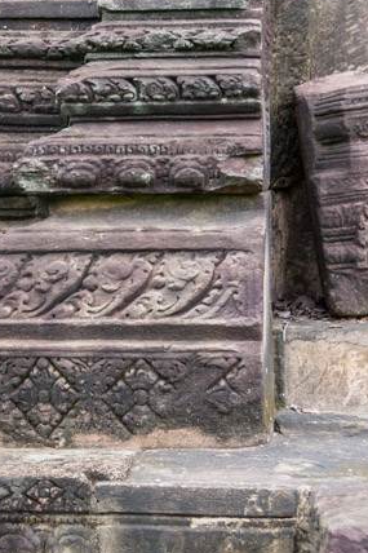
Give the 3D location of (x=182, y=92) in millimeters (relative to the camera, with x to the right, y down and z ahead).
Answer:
(-4, -551, 2427)

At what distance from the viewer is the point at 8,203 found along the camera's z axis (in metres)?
2.67

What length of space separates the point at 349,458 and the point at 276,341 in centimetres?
61

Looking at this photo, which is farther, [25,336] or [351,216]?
[351,216]

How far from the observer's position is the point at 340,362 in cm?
258

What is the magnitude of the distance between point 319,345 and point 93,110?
1025mm

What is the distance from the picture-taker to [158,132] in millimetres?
2417

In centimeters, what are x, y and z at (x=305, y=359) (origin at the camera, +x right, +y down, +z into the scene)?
(39, 27, 261)

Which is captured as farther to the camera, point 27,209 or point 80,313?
point 27,209

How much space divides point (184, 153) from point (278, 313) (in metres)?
0.80

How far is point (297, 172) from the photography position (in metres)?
3.04

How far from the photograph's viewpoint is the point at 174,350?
2119 millimetres

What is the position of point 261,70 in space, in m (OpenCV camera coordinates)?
(0.24, -0.64, 2.51)

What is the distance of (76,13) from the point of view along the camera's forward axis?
2.75m

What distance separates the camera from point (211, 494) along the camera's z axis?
1773mm

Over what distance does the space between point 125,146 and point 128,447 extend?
865 millimetres

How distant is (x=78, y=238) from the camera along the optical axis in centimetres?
232

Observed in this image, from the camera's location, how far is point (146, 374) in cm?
212

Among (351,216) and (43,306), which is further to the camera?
(351,216)

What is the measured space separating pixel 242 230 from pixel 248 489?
0.79m

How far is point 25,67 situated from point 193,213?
83 cm
